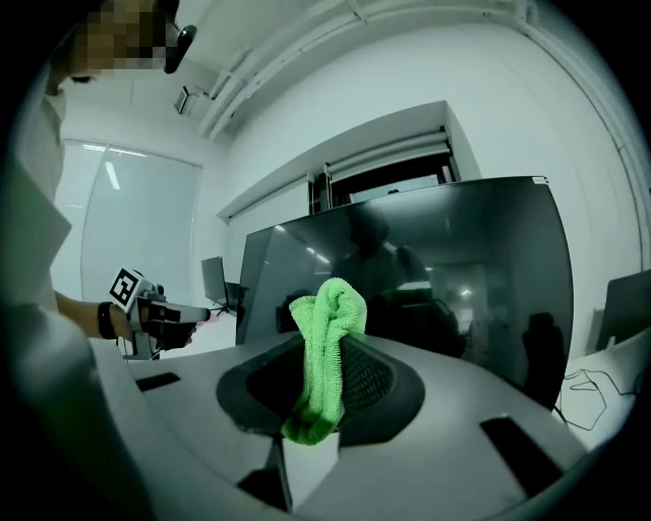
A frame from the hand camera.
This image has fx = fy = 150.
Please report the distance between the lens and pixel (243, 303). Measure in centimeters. Roughly 35.3 centimeters.
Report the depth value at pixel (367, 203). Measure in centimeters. Roughly 22.5 centimeters.
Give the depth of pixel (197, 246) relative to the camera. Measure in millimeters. Roughly 1400 millimeters.
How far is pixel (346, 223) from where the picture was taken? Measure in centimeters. Roughly 23.8 centimeters.
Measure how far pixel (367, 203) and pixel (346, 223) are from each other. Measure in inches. Roughly 1.8 inches.
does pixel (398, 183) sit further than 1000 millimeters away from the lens No.
